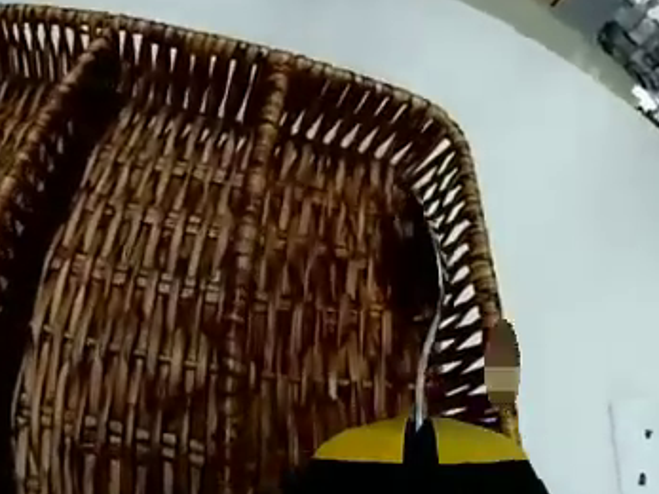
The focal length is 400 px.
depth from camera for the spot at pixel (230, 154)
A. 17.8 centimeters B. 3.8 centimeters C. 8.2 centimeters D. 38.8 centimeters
A
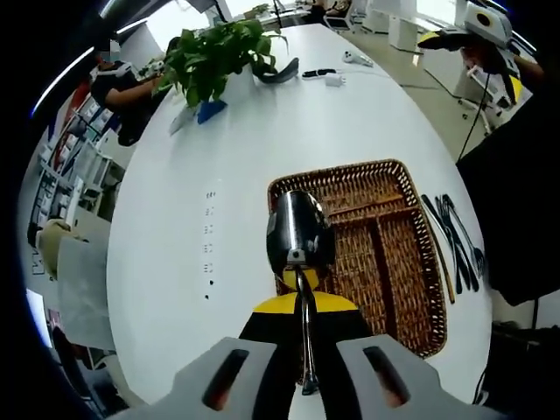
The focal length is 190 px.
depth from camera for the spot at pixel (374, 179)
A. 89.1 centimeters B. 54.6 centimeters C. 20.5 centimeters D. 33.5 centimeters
D
